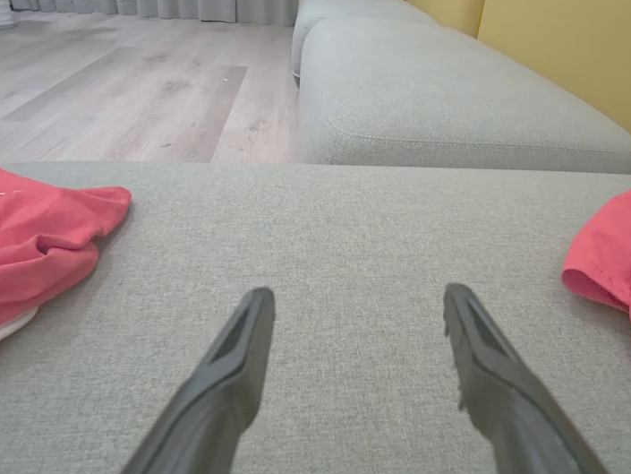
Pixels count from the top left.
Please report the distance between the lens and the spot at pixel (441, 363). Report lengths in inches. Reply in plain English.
Maybe 8.7 inches.

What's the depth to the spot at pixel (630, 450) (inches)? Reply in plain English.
It's 7.2 inches away.

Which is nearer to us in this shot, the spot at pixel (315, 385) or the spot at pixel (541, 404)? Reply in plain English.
The spot at pixel (541, 404).

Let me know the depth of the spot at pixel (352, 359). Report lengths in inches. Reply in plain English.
The depth is 8.8 inches.

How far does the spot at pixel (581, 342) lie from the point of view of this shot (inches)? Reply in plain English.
About 9.2 inches.

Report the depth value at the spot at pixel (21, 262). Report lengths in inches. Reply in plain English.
It's about 8.9 inches away.

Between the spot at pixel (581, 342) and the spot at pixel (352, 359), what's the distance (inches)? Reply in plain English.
It comes to 5.2 inches.

